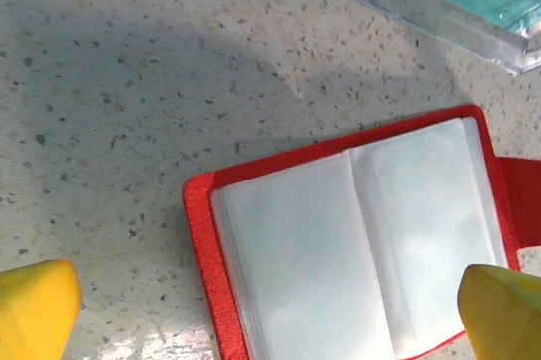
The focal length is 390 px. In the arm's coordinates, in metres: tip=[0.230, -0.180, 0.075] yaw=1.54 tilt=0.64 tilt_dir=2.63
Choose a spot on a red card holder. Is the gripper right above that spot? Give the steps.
Red card holder: pixel (529, 188)
Where the gripper would land: (228, 251)
Offset right in the picture ~ 0.148 m
Offset up in the picture ~ 0.020 m
Picture right, in the arm's axes = (cos(yaw), sin(yaw)) = (cos(1.54), sin(1.54)) = (0.031, 1.000)
Picture up, in the arm's axes = (-sin(yaw), cos(yaw)) = (-1.000, 0.031)
Move = offset right * picture right + offset up * picture up = 0.148 * (0.031, 1.000) + 0.020 * (-1.000, 0.031) = (-0.015, 0.149) m
New position = tip + move = (0.230, -0.180) + (-0.015, 0.149) = (0.215, -0.031) m
Length of the move = sqrt((-0.015)**2 + 0.149**2) = 0.150 m
Lined up (within 0.02 m)? 0.150 >= 0.02, so no
